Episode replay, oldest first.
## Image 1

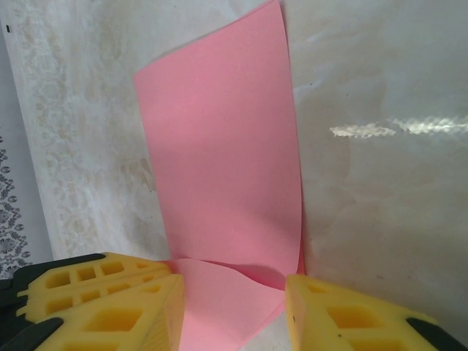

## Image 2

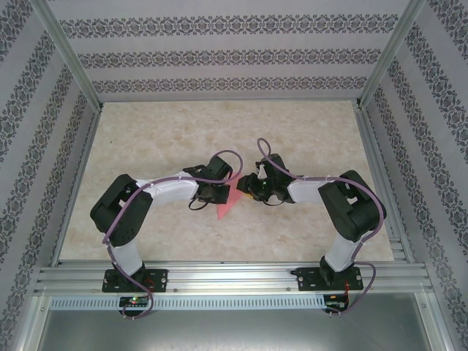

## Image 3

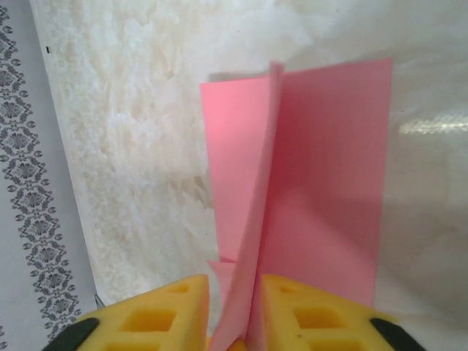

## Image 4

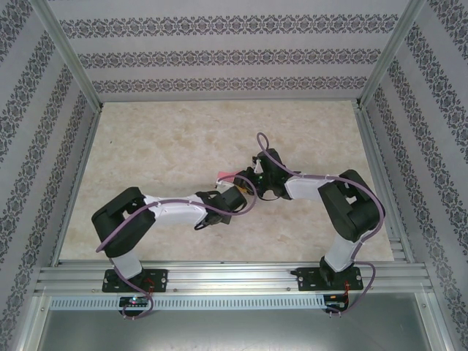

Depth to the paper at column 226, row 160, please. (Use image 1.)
Approx. 11.8 centimeters.
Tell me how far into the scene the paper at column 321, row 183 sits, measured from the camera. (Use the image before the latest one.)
Approx. 11.0 centimeters.
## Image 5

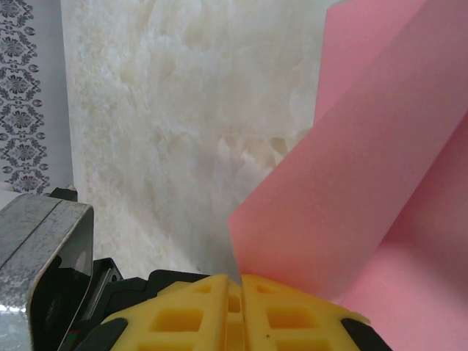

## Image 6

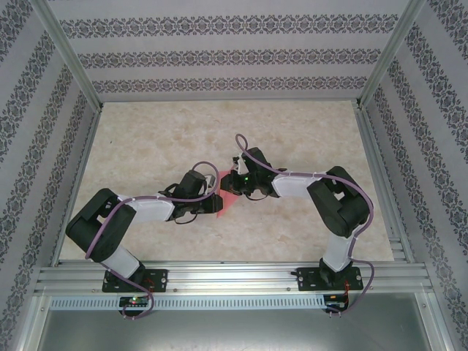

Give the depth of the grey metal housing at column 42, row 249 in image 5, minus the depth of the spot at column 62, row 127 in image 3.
-43.3 centimeters.
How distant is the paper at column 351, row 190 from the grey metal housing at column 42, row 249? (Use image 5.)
Approx. 9.3 centimeters.
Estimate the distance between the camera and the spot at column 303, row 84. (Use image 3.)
Approx. 10.7 centimeters.
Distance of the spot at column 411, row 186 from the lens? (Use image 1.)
Approx. 7.0 centimeters.
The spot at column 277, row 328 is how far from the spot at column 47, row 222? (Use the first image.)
Approx. 56.2 centimeters.
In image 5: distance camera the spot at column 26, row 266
Approx. 7.3 centimeters.
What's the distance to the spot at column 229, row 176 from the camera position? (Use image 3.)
Approx. 15.4 centimeters.
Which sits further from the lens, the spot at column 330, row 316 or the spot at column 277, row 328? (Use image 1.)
The spot at column 277, row 328.
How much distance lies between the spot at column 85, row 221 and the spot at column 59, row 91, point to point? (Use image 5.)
Approx. 52.1 centimeters.
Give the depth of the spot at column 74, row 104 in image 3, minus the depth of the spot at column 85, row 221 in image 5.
30.4 centimeters.
